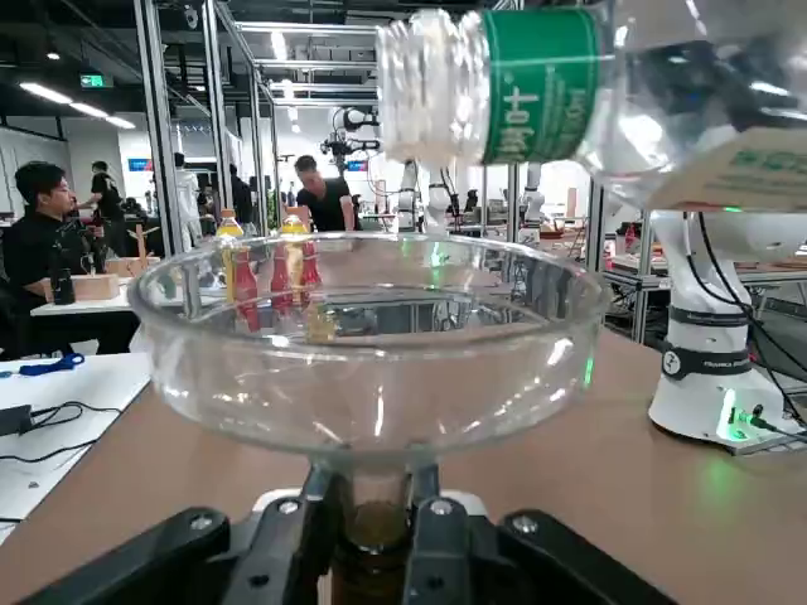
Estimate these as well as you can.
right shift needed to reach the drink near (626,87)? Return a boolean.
True
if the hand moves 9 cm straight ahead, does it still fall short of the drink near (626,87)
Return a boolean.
False
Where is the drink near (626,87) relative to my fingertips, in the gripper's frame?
Right by 9.3 cm, up by 13.2 cm, forward by 5.1 cm
